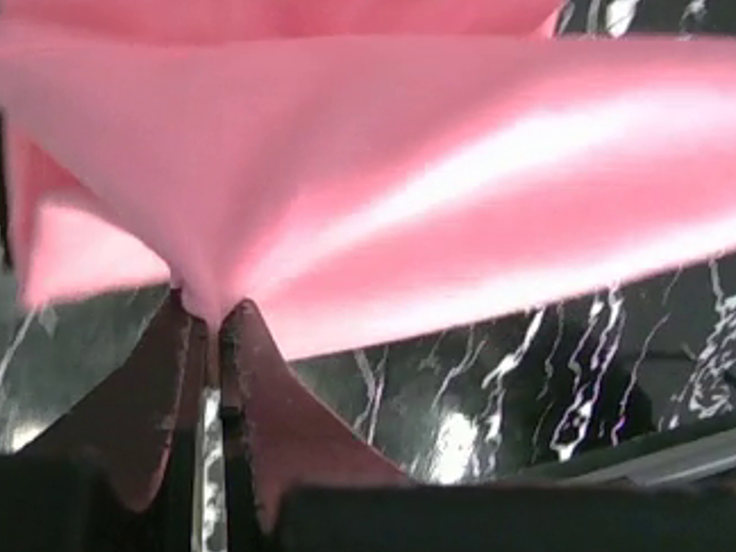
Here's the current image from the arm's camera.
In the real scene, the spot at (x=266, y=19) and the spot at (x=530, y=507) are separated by 27.4 cm, point to point.
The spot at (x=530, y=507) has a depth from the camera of 3.5 cm.
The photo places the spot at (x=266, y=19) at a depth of 29.0 cm.
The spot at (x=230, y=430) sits 9.1 cm from the camera.
